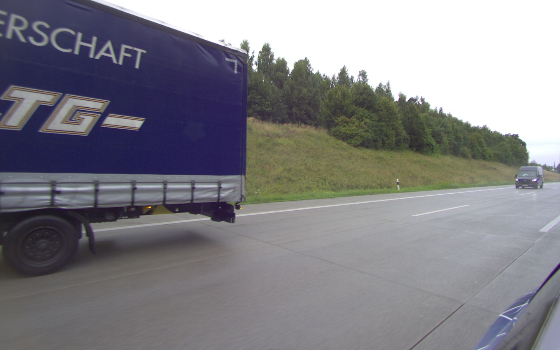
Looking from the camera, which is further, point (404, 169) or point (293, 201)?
point (404, 169)

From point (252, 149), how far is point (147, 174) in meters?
20.8

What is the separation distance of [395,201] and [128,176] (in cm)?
1366

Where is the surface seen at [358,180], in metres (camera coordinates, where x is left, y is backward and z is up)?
(-7.56, -26.48, -0.79)

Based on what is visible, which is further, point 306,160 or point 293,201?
point 306,160

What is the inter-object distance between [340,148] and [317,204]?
78.8 feet

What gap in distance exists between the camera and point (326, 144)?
115ft

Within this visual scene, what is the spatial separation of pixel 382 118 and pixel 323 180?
85.5ft

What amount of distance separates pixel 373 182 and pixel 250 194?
1628 centimetres

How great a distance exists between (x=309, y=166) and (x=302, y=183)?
4.74m

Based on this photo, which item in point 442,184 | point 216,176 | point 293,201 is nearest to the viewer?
point 216,176

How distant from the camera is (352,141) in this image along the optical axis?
1605 inches

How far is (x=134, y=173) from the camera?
485cm

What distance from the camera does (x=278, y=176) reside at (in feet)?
71.9

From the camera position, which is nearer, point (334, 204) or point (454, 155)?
point (334, 204)

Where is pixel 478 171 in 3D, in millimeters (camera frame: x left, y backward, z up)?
(-38513, -55101, -13)

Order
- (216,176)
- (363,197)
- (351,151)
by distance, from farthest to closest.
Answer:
(351,151) → (363,197) → (216,176)

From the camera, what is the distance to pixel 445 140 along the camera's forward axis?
207 ft

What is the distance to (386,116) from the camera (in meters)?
46.3

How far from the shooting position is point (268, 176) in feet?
70.3

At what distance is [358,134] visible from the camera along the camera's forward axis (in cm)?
4013

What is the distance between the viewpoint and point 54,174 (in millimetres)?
4151

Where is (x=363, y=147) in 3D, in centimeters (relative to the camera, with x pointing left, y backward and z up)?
(-1208, -4013, 327)
